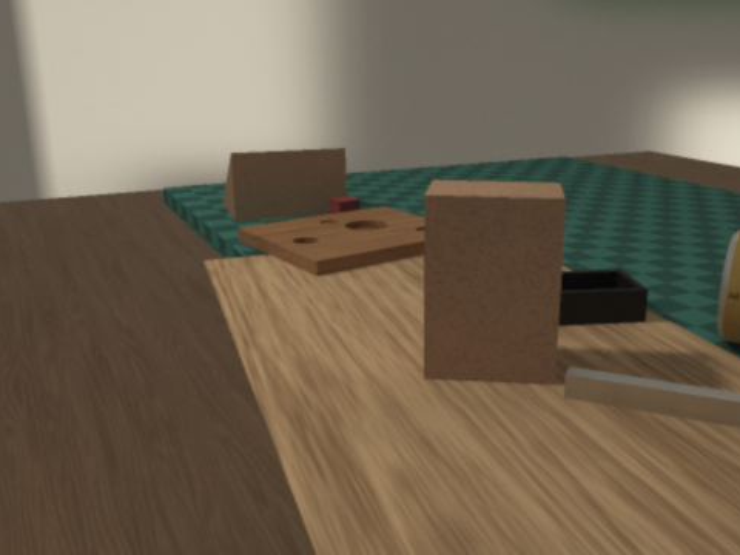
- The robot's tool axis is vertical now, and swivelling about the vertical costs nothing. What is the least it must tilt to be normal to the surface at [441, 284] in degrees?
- About 90 degrees.
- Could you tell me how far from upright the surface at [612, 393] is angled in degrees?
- About 0 degrees.
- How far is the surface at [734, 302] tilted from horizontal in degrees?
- About 89 degrees.
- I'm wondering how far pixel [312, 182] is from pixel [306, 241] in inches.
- About 7.4 inches.
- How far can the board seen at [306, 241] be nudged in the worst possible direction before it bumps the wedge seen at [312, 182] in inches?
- About 2.4 inches.
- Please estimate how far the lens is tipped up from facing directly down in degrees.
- About 73 degrees.
